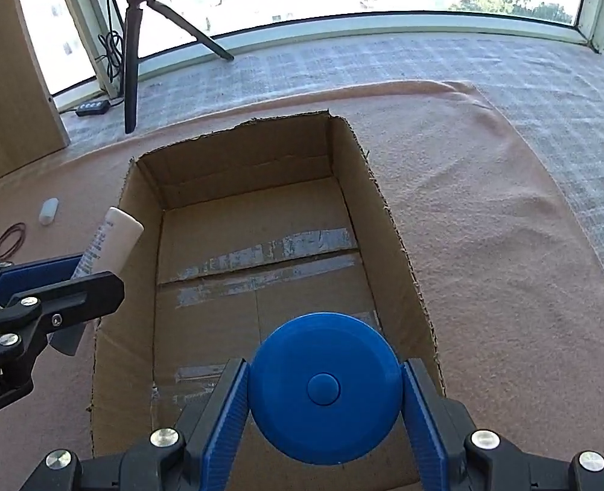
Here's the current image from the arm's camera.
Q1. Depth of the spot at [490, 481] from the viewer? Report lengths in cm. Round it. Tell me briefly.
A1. The spot at [490, 481] sits 6 centimetres from the camera.

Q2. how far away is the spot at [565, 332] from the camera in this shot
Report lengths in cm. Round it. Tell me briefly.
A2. The spot at [565, 332] lies at roughly 21 centimetres from the camera.

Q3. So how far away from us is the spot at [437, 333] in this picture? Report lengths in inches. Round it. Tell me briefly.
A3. The z-distance from the camera to the spot at [437, 333] is 9 inches.

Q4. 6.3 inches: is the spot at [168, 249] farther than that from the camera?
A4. yes

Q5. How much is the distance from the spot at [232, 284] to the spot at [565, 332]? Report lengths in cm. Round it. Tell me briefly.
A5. The Euclidean distance from the spot at [232, 284] to the spot at [565, 332] measures 24 centimetres.

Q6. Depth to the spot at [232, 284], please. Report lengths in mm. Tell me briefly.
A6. The spot at [232, 284] appears at a camera distance of 262 millimetres.

